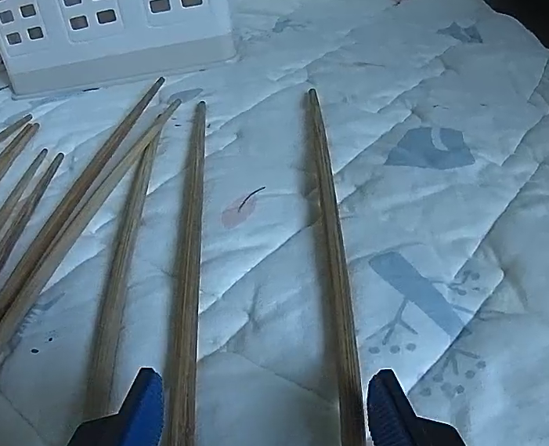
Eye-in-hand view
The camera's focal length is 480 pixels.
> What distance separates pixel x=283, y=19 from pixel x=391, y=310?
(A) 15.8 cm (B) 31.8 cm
B
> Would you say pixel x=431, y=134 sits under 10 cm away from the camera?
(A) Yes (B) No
B
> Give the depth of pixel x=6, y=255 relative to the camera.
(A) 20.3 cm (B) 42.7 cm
A
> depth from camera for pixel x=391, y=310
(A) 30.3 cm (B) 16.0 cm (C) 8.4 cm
B
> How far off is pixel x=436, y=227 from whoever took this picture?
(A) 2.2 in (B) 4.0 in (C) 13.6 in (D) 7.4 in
D
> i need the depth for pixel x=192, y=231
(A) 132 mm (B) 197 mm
B
